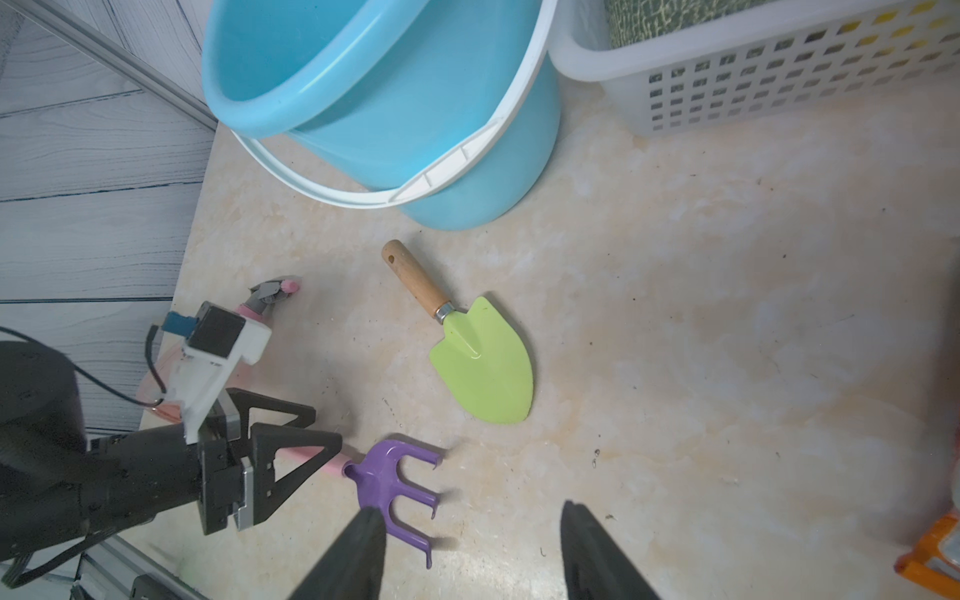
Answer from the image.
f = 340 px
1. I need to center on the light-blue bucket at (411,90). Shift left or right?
left
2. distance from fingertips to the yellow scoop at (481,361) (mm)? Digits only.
176
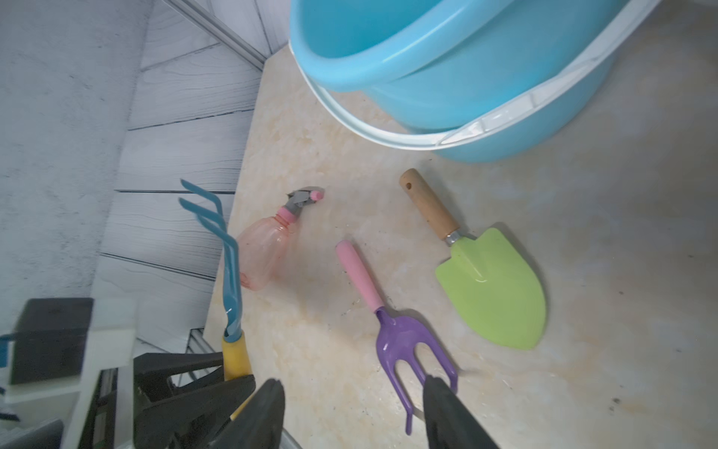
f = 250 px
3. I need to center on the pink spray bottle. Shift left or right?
left
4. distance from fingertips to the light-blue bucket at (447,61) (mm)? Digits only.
137
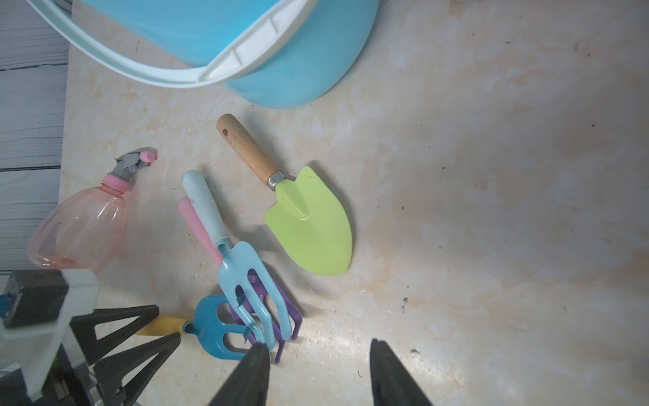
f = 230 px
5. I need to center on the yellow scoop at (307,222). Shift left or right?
left
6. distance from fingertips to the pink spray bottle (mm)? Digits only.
394
